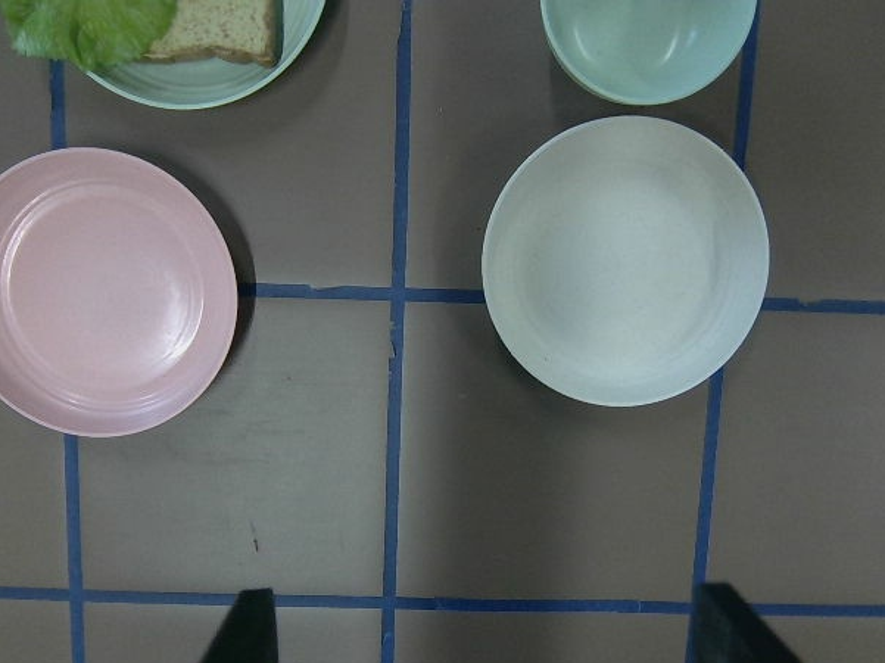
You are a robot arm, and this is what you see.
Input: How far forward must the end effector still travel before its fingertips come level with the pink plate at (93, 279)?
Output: 34 cm
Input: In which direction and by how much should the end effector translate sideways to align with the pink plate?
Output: left by 26 cm
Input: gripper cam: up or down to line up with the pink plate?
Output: up
